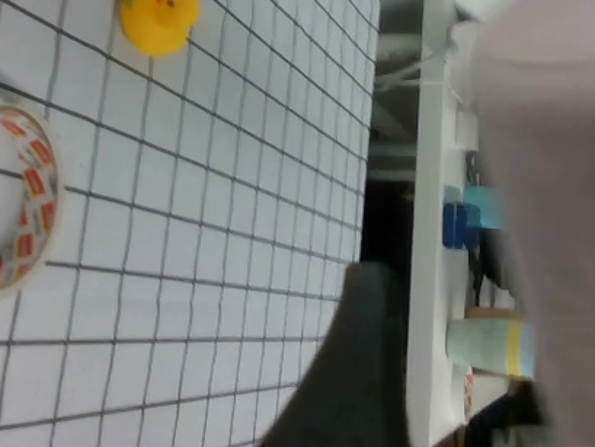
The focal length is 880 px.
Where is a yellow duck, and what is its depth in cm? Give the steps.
Pixel: (159, 13)
Endpoints: (116, 7), (192, 26)
Span in the image = √((192 - 116)² + (26 - 7)²) = 78 px
Actual span ≈ 4.5 cm
Depth = focal length · actual span / span in the image = 880 · 4.5 / 78 = 50.8 cm
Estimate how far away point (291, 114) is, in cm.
78.5
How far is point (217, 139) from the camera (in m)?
0.644
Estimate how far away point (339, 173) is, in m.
0.913
